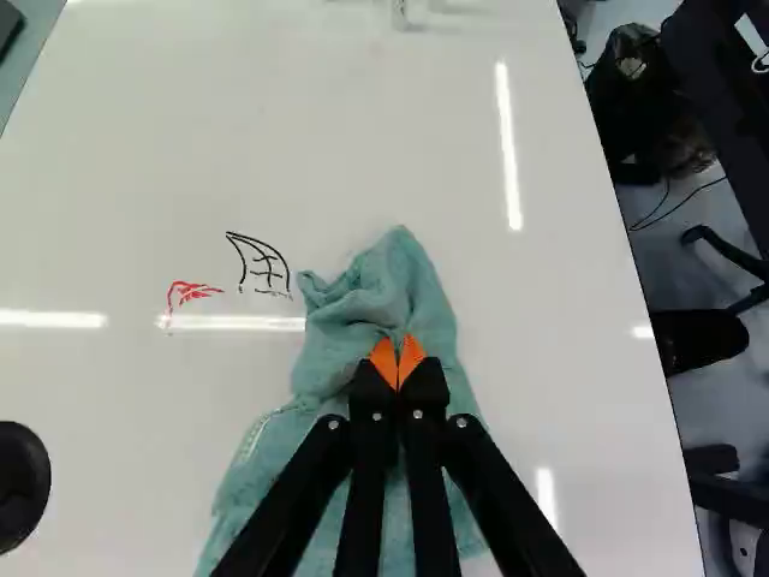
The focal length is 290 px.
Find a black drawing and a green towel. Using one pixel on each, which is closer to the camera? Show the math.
Black drawing: at (262, 266), depth ≈ 23.6 cm
Green towel: at (255, 483), depth ≈ 18.9 cm
Depths: 18.9 < 23.6
Closer to the camera: green towel
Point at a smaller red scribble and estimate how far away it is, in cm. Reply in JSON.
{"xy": [190, 292], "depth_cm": 22.8}
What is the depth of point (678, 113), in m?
0.931
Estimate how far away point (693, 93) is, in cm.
55.4
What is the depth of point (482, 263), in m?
0.246
